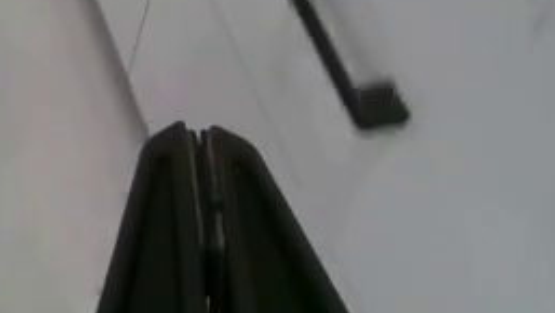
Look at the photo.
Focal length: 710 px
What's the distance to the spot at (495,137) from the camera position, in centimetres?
30.9 centimetres
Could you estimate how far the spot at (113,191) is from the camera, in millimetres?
642 millimetres
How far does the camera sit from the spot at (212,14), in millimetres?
524 millimetres
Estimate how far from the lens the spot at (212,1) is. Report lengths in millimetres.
519 millimetres
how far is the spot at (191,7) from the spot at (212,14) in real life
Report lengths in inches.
1.6 inches
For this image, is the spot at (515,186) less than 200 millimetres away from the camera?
no
